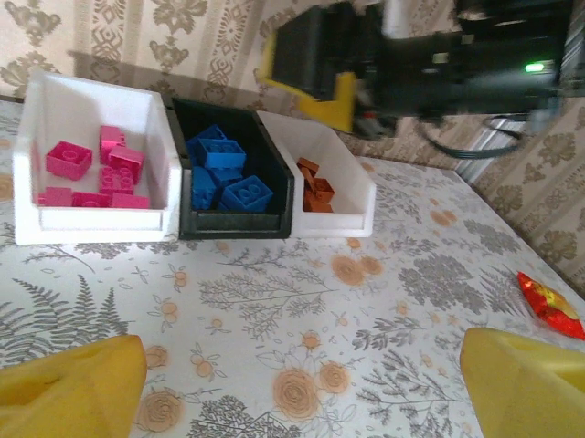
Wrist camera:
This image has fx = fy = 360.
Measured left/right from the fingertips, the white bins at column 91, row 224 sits 17 cm to the left.
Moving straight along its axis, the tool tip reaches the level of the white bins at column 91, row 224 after 19 cm.
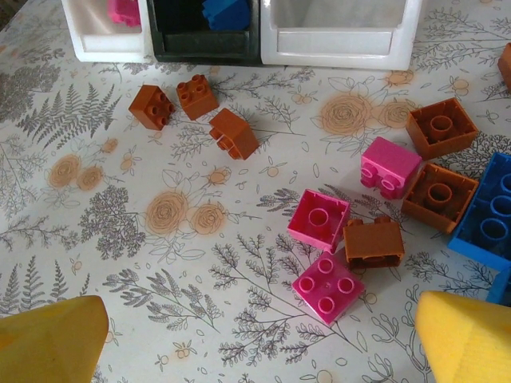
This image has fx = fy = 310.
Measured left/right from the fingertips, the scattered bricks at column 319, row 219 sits 4 cm to the right.
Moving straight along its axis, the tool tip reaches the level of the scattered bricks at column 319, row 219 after 11 cm.
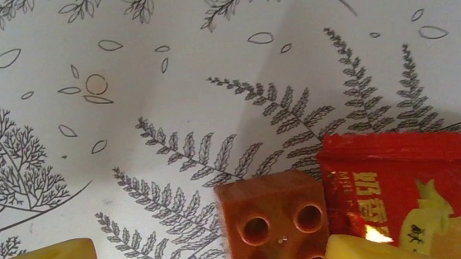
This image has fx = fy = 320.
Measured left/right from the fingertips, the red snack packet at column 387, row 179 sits 5 cm to the right.
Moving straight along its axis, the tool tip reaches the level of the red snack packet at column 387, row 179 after 1 cm.
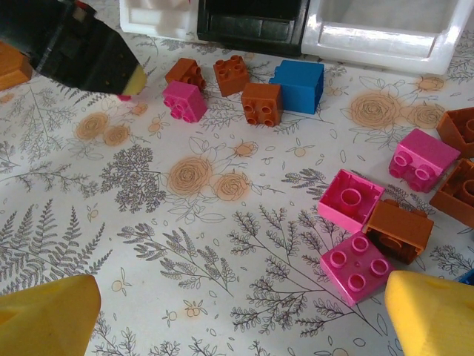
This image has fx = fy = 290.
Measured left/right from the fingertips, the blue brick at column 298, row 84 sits 5 cm to the right.
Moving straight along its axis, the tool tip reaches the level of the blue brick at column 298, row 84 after 18 cm.
